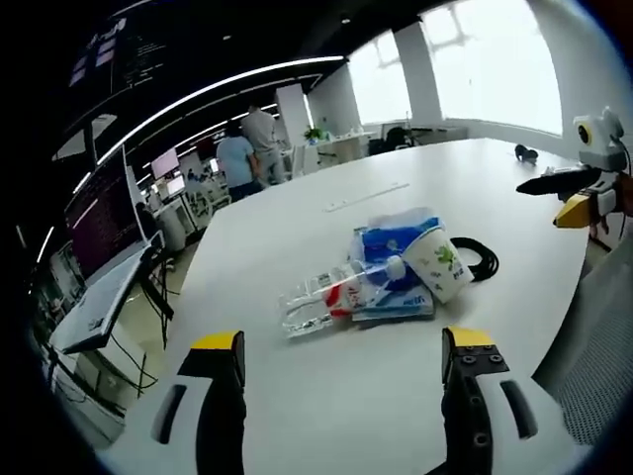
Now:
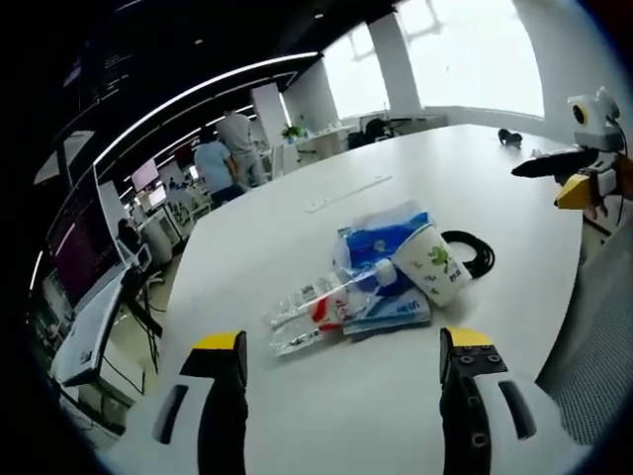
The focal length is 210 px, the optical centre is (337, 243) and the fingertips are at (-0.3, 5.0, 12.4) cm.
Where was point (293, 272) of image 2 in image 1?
[307, 265]
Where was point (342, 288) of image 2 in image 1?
[355, 277]
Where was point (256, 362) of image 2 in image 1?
[267, 343]
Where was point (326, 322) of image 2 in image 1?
[338, 307]
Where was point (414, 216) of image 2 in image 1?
[426, 220]
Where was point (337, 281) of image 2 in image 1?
[351, 271]
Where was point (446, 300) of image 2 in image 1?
[448, 296]
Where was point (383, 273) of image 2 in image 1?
[393, 268]
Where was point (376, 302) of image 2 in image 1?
[384, 295]
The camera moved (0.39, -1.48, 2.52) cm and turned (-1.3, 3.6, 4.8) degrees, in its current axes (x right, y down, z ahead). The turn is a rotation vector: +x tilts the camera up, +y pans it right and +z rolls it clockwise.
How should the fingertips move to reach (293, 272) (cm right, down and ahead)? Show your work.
Same point in image 1: (307, 265)
Lens distortion: small
Corrected for the turn = (307, 265) rotated by (1.3, -3.6, -4.8) degrees = (295, 263)
Parallax in y = 263 - 272 = -9 px, too small to triangulate
Depth: about 36.2 cm
Right of the camera: about -7.8 cm
Down from the camera: about 5.1 cm
Offset = (right, down, depth) - fingertips = (-7.8, 5.1, 36.2) - (-0.3, 5.0, 12.4) = (-7.5, 0.1, 23.8) cm
Would the fingertips close on that exact spot? no
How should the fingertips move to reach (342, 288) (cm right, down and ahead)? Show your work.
Same point in image 1: (355, 277)
Lens distortion: small
Corrected for the turn = (355, 277) rotated by (1.3, -3.6, -4.8) degrees = (344, 271)
Parallax in y = 271 - 288 = -17 px
Pixels from centre = 271 - 243 = 28 px
Depth = (focal length * move down - pixels from centre * move ahead) / parallax = (210 * (-1.48) - 28 * 2.52) / (-17) = (-310.8 - 70.56) / (-17) = -381.36 / (-17) = 22.4 cm
Right of the camera = (x - centre x) * depth / focal length = (342 - 337) * 22.4 / 210 = 0.5 cm
Down from the camera = (y - centre y) * depth / focal length = (288 - 243) * 22.4 / 210 = 4.8 cm
Offset = (right, down, depth) - fingertips = (0.5, 4.8, 22.4) - (-0.3, 5.0, 12.4) = (0.8, -0.2, 10.0) cm
Would the fingertips close on that exact spot? no
